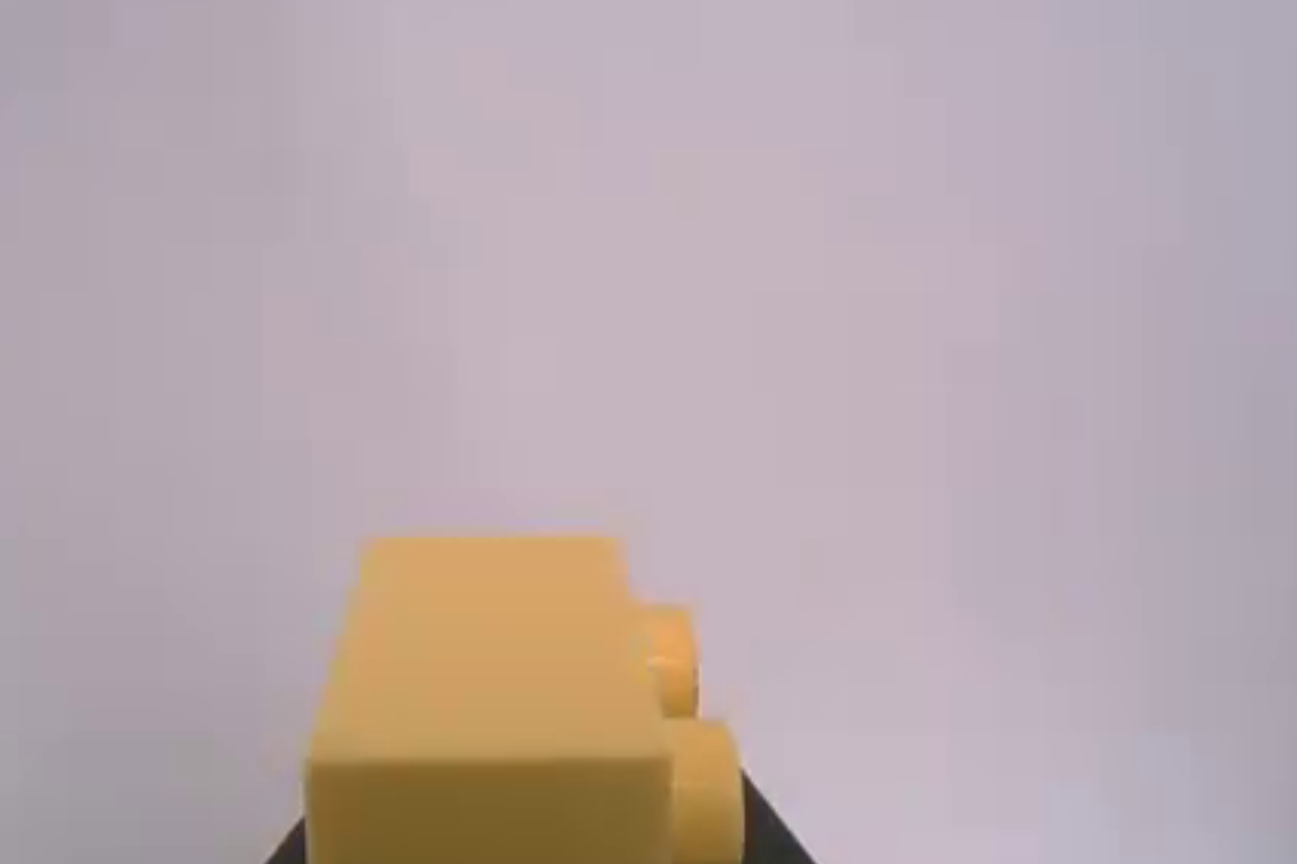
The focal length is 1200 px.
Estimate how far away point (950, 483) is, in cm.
27.6
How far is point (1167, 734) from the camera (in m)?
0.251
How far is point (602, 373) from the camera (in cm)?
28.9
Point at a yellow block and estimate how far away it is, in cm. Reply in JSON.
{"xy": [495, 770], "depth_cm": 6.7}
